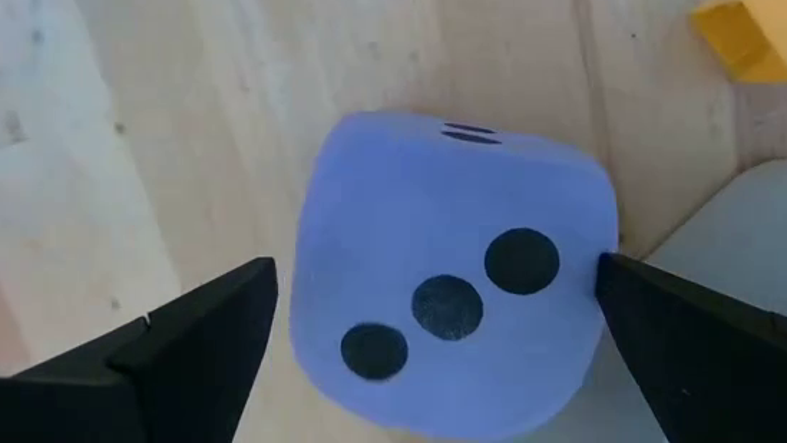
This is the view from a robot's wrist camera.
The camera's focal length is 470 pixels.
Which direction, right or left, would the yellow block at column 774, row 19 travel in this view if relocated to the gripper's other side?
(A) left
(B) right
(A) left
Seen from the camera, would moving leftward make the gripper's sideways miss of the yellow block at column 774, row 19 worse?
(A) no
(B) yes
(B) yes
